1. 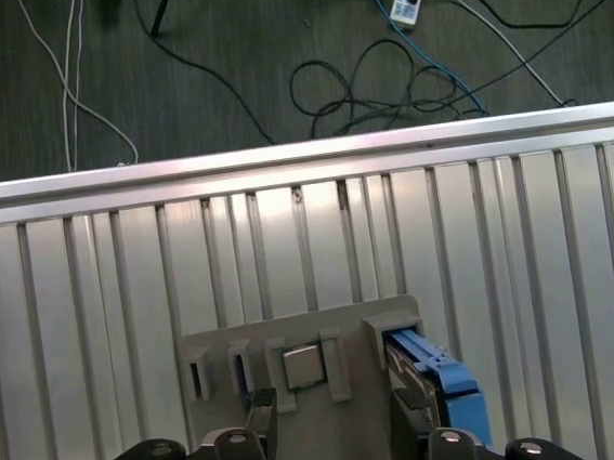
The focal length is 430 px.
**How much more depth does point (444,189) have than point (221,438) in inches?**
Point (444,189) is farther by 11 inches.

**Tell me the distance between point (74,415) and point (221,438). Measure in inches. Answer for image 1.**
Just about 13 inches.

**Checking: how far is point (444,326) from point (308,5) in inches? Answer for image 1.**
I'd say 45 inches.

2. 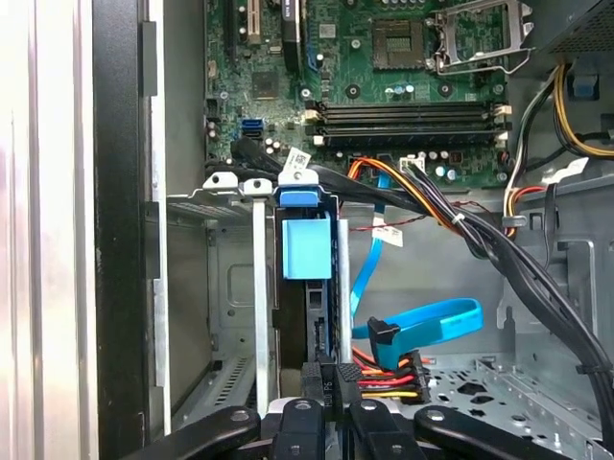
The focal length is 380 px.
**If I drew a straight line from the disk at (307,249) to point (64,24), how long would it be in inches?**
They're about 13 inches apart.

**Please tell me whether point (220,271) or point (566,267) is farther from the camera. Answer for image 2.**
Farther: point (220,271)

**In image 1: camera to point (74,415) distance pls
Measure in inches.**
Estimated at 14 inches.

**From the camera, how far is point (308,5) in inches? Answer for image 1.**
I'd estimate 49 inches.

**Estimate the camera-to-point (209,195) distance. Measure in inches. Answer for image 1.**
Approximately 15 inches.

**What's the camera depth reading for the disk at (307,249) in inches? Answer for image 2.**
Looks like 7 inches.

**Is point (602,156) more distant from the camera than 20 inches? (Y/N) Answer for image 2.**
N

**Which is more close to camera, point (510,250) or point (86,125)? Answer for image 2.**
Point (510,250) is closer.

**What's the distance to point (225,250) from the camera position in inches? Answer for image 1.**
15 inches from the camera.

